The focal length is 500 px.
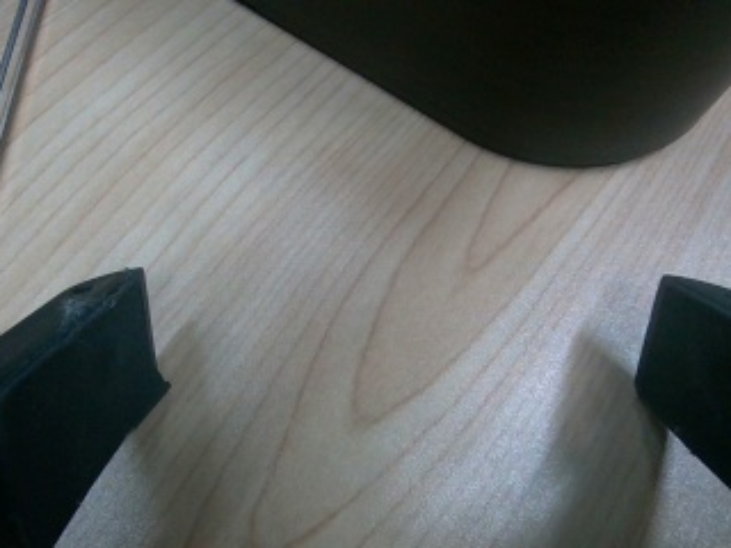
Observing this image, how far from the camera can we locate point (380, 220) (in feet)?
0.363

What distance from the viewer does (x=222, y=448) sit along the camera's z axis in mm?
89

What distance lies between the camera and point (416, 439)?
91 millimetres

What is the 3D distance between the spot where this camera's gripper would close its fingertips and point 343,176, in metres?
0.032

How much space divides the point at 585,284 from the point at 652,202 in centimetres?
2.8

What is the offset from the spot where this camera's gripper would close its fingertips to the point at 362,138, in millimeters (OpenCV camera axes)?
(-7, -40, 6)

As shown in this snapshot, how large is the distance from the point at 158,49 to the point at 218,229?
6.0 centimetres

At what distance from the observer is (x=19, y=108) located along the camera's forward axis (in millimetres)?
121

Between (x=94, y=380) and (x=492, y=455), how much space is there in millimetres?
67

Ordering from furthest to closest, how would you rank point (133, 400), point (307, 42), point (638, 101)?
point (307, 42) > point (638, 101) > point (133, 400)

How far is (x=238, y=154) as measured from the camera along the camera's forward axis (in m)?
0.117

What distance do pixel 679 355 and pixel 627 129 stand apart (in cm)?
5.2

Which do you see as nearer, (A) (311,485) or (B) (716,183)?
(A) (311,485)

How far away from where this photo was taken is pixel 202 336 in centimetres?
9.8

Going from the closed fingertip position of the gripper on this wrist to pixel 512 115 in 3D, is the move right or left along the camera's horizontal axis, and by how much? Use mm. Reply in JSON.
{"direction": "right", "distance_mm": 25}

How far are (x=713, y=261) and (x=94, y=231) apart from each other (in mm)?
135

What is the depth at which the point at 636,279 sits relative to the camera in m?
0.106

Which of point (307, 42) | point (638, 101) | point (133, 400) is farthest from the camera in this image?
point (307, 42)

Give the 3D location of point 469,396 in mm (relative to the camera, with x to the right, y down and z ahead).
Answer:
(20, 23, 95)

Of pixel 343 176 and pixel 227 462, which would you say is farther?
pixel 343 176

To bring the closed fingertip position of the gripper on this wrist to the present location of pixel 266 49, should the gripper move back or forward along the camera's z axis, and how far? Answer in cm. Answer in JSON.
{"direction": "forward", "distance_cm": 1.8}

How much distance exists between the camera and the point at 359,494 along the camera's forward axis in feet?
0.285

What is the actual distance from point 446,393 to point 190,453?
0.048 metres

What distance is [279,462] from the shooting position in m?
0.089

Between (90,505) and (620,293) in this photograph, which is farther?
(620,293)

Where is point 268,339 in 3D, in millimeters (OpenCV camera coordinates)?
(-19, 13, 98)

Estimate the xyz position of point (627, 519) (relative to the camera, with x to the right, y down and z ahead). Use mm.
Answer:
(45, 42, 86)
